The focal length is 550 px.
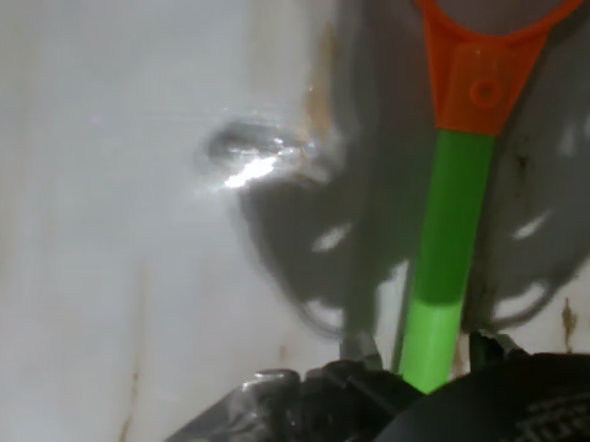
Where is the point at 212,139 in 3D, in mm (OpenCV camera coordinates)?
(-29, -29, 197)

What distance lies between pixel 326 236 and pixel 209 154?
5.2 centimetres

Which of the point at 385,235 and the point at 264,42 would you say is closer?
the point at 264,42

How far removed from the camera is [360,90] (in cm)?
19.0

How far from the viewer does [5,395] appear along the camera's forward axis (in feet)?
0.764

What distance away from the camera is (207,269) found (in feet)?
0.700

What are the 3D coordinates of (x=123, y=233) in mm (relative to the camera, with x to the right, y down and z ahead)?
(-63, 5, 209)

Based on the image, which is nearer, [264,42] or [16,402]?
[264,42]

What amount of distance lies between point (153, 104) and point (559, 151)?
145 mm

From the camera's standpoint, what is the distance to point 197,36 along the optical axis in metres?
0.185

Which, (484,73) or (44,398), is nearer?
(484,73)

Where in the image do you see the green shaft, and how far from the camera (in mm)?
(429, 361), 196 mm

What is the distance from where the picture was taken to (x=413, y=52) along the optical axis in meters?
0.186

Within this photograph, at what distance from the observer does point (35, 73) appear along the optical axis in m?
0.190

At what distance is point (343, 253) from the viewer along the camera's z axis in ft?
0.692

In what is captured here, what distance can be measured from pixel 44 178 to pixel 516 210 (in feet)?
0.562

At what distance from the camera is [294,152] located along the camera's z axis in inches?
7.79

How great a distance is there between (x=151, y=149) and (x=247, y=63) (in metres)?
0.045
